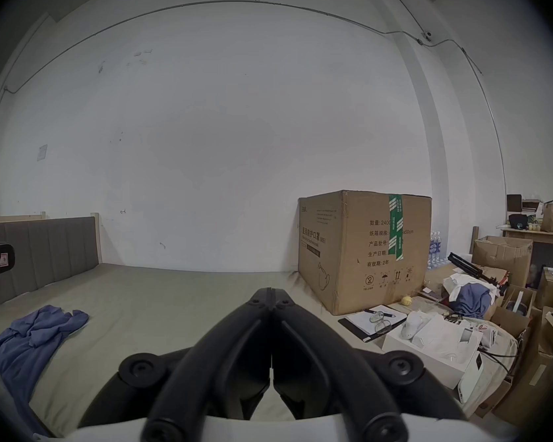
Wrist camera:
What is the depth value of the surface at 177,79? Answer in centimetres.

103.9 cm

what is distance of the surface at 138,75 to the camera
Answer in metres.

0.958 m

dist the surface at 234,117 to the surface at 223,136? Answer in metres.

0.160 m

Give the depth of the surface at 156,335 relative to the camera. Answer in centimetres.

45.3 cm

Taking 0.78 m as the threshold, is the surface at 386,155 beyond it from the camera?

yep

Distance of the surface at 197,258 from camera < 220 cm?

yep

